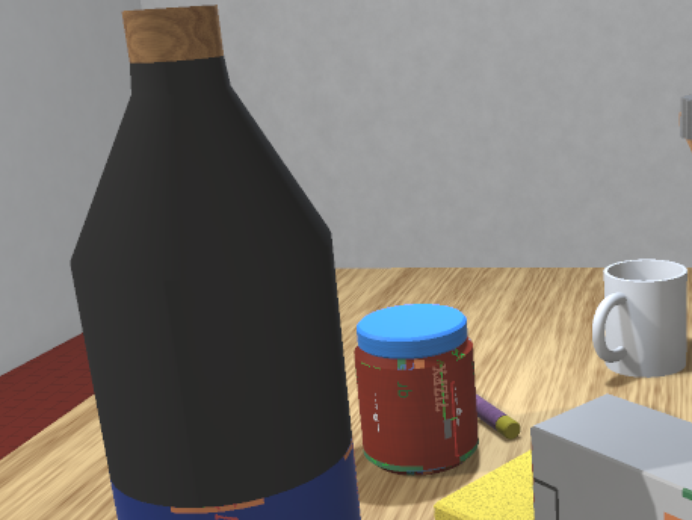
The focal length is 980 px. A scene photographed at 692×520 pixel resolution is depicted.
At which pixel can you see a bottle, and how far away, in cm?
(225, 417), 31.5 cm

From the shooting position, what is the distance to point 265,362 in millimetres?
315

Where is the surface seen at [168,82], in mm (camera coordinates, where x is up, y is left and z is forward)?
(55, 55, 316)

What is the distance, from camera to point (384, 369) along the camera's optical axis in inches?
25.04

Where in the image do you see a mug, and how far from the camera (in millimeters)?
[642,318], 765 millimeters

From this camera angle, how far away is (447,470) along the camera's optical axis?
658mm

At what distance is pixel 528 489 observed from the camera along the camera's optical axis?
54.1 cm

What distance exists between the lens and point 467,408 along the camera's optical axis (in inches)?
25.74

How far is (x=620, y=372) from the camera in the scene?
2.591 ft

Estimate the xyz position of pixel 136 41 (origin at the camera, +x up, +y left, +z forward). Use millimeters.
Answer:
(68, 65, 317)

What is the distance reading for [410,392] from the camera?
634 millimetres

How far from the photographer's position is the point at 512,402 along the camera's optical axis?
0.756 m
